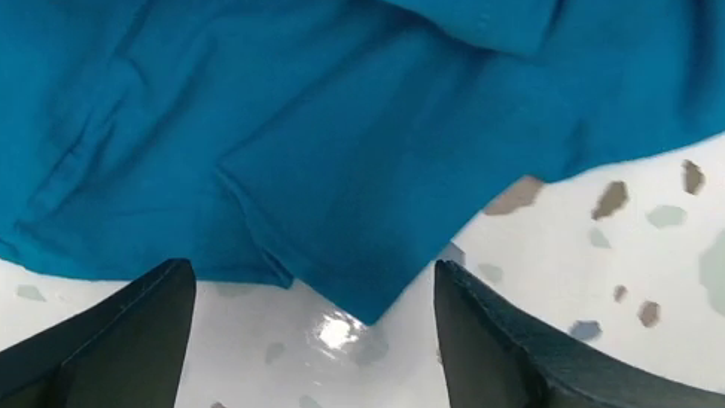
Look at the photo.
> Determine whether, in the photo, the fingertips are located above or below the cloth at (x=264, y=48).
below
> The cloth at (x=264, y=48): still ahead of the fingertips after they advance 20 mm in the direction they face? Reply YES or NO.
YES
